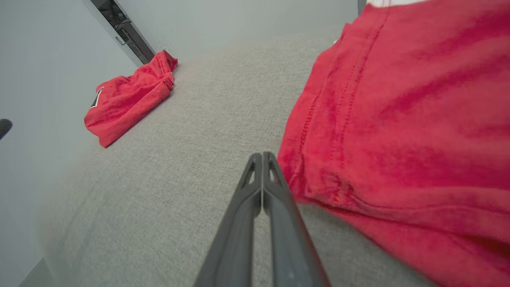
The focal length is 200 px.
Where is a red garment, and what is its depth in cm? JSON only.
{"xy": [130, 95], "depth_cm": 34.3}
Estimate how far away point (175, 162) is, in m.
0.210
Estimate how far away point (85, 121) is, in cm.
34.1
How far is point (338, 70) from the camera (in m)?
0.117
